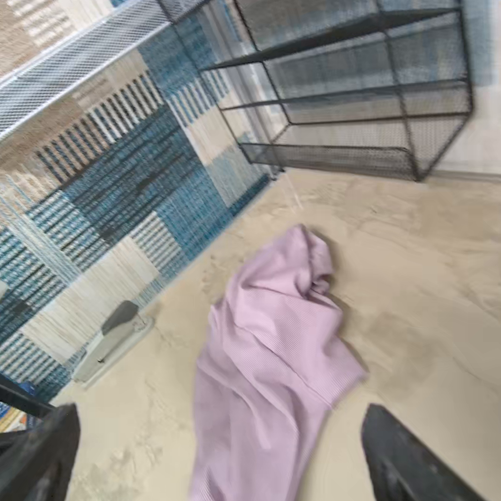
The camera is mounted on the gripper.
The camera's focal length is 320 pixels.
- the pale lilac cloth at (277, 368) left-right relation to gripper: Right
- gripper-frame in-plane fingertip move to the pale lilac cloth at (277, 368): 6.5 centimeters to the right, then 18.0 centimeters down
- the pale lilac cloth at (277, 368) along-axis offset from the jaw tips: 18.8 centimeters
